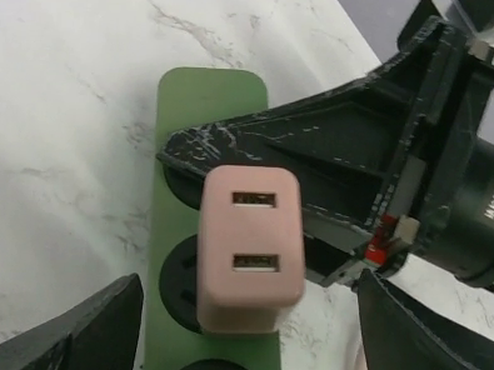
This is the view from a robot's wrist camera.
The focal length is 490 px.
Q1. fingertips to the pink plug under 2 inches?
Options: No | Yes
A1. Yes

